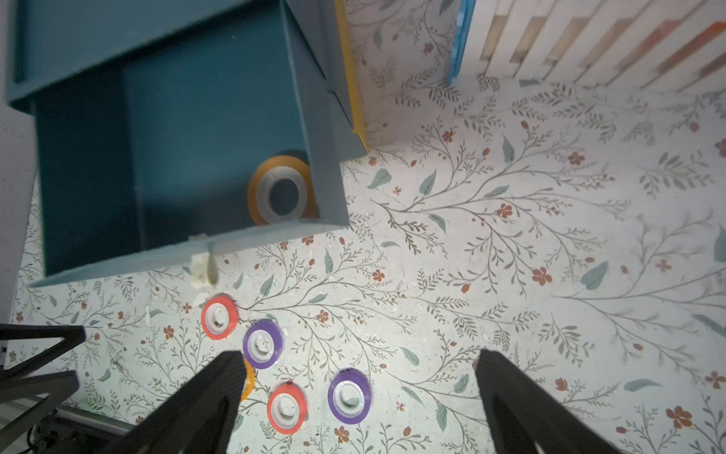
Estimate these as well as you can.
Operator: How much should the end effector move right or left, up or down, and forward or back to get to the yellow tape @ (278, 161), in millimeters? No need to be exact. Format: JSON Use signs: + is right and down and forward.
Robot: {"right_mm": -64, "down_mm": -40, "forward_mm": 130}
